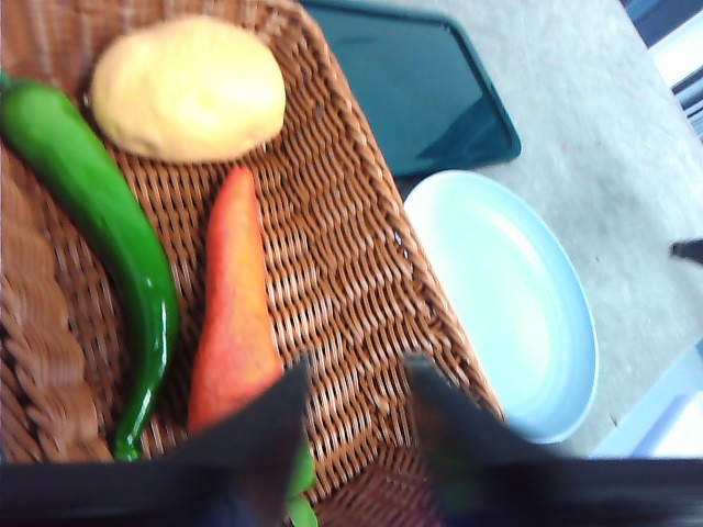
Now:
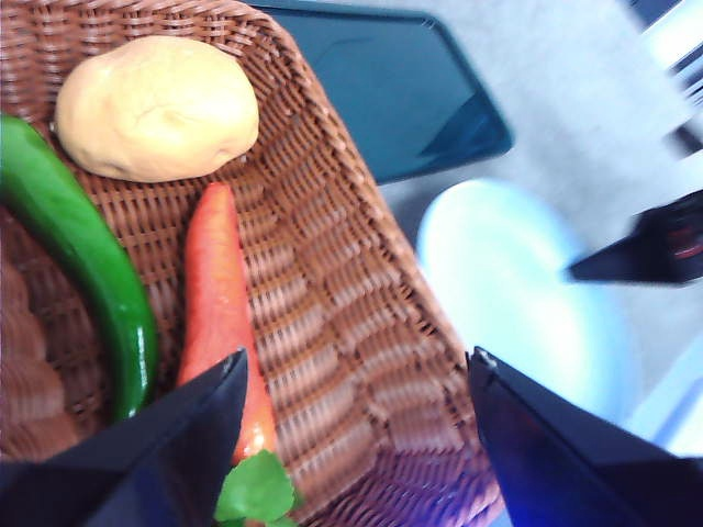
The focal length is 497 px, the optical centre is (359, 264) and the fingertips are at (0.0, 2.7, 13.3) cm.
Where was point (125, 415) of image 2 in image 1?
[143, 390]
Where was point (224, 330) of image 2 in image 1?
[245, 313]
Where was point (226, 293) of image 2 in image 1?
[248, 276]
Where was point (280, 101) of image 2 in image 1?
[305, 92]
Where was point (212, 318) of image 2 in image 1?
[234, 300]
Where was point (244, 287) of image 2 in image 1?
[263, 271]
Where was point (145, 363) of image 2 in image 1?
[166, 340]
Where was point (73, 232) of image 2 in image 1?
[105, 204]
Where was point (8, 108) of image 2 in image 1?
[42, 78]
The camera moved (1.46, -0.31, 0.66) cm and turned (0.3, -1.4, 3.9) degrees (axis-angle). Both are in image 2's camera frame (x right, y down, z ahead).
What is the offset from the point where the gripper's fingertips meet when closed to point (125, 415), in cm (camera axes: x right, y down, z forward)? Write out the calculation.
Same point in image 1: (143, 390)
Lens distortion: small
With the camera's turn undone = (143, 390) rotated by (-0.3, 1.4, -3.9) degrees = (166, 405)
Parallax in x = 166 - 125 = 41 px
Pixels from centre = 166 - 359 = -193 px
Depth = (focal length * move right - pixels from centre * move ahead) / parallax = (497 * 1.46 - (-193) * 0.66) / 41 = (725.62 - (-127.38)) / 41 = 853 / 41 = 20.8 cm
Right of the camera = (x - centre x) * depth / focal length = (125 - 359) * 20.8 / 497 = -9.8 cm
Down from the camera = (y - centre y) * depth / focal length = (415 - 264) * 20.8 / 497 = 6.3 cm
From the fingertips = (right, down, depth) - fingertips = (-9.8, 6.3, 20.8) - (0.0, 2.7, 13.3) = (-9.8, 3.6, 7.5) cm
Between the fingers? no
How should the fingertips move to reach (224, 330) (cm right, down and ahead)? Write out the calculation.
Same point in image 1: (245, 313)
Lens distortion: small
With the camera's turn undone = (245, 313) rotated by (-0.3, 1.4, -3.9) degrees = (261, 323)
Parallax in x = 261 - 224 = 37 px
Pixels from centre = 261 - 359 = -98 px
Depth = (focal length * move right - pixels from centre * move ahead) / parallax = (497 * 1.46 - (-98) * 0.66) / 37 = (725.62 - (-64.68)) / 37 = 790.3 / 37 = 21.4 cm
Right of the camera = (x - centre x) * depth / focal length = (224 - 359) * 21.4 / 497 = -5.8 cm
Down from the camera = (y - centre y) * depth / focal length = (330 - 264) * 21.4 / 497 = 2.8 cm
From the fingertips = (right, down, depth) - fingertips = (-5.8, 2.8, 21.4) - (0.0, 2.7, 13.3) = (-5.8, 0.1, 8.1) cm
Between the fingers? no
